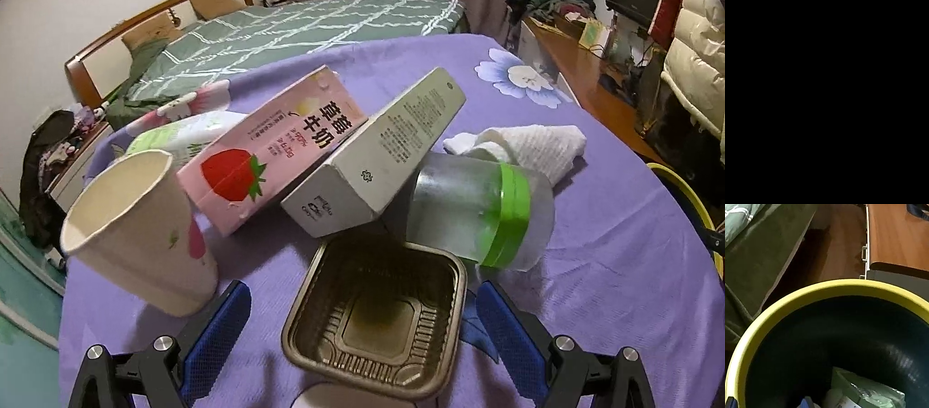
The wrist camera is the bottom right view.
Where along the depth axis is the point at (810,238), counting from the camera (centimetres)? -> Approx. 187.6 centimetres
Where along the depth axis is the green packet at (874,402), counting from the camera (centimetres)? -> Approx. 27.8 centimetres
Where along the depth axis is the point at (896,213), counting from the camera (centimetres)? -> Approx. 77.4 centimetres
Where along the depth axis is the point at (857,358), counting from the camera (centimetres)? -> Approx. 30.0 centimetres
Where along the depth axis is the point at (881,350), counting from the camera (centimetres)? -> Approx. 28.1 centimetres
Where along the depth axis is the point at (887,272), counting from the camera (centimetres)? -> Approx. 51.9 centimetres
